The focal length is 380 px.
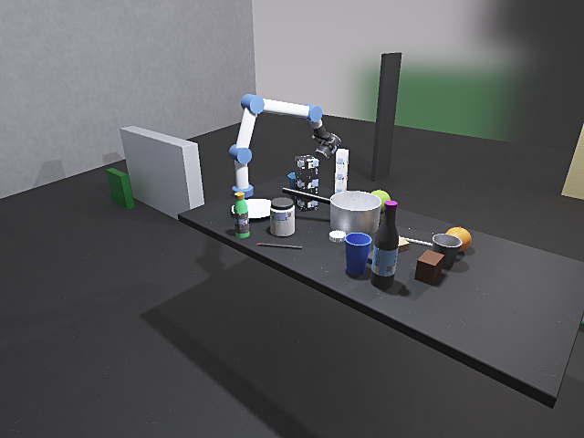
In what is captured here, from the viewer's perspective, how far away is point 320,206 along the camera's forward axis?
1.479 m

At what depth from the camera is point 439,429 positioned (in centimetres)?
132.8

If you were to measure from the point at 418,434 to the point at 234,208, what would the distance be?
0.988 metres

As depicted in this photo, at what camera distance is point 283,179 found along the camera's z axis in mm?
1763

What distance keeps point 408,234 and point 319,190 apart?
49.7 cm

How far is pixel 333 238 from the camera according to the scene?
1.222 m

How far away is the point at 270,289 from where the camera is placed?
2.064 meters

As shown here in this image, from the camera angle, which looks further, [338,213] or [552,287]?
[338,213]

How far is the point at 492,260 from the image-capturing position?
1.119 metres

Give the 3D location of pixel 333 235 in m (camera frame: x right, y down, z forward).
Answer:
(0.133, 0.054, 1.231)

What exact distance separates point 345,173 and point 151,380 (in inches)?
44.18

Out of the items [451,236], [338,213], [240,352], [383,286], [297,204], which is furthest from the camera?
[240,352]

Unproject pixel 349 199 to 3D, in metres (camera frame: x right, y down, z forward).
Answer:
(0.204, -0.070, 1.375)

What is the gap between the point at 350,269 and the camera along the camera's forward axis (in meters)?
1.052

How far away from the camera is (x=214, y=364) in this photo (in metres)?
1.598

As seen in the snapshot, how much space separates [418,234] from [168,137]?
204.2 centimetres

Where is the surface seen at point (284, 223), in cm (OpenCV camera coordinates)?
(-2.5, 1.3, 123.0)

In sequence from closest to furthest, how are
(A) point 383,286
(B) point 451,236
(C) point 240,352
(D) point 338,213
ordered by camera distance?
(A) point 383,286
(B) point 451,236
(D) point 338,213
(C) point 240,352

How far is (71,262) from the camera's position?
7.647ft

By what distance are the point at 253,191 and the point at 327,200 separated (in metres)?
0.405

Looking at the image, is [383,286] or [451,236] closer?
[383,286]

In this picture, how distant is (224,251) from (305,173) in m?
1.216

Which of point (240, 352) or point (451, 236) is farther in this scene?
point (240, 352)
